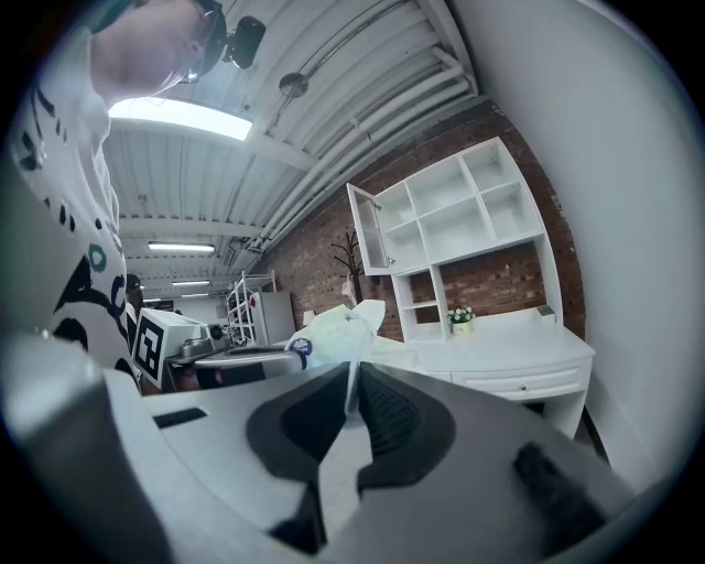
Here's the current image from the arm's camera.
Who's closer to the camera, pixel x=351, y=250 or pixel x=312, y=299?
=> Pixel x=351, y=250
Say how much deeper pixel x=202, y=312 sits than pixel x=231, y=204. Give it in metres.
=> 1.71 meters
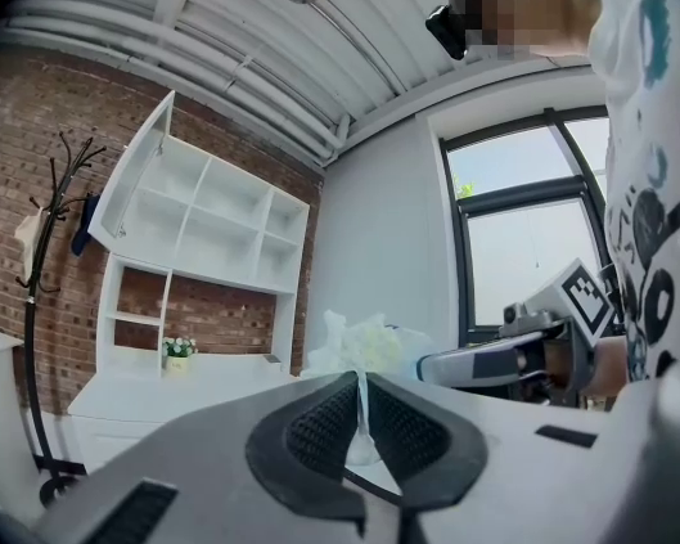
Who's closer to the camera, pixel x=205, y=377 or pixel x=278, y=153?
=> Pixel x=205, y=377
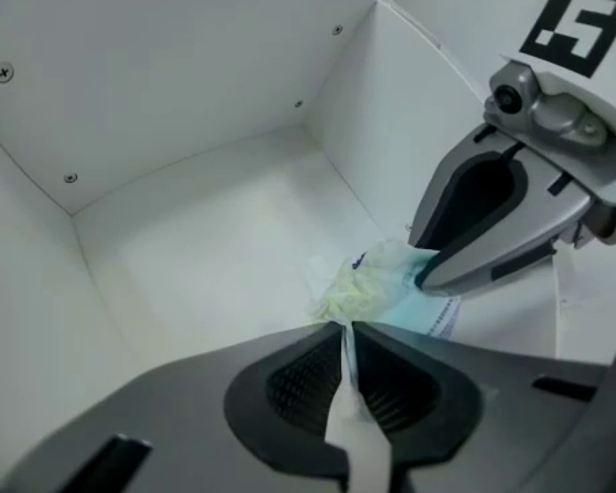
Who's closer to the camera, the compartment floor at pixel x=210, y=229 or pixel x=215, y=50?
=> Pixel x=215, y=50
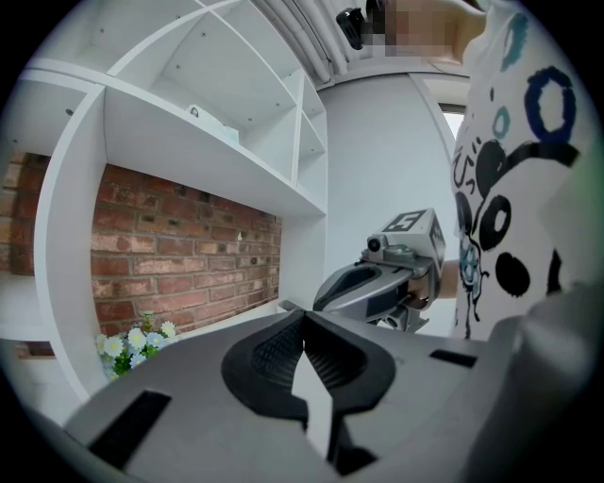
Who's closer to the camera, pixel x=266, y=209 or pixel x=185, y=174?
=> Pixel x=185, y=174
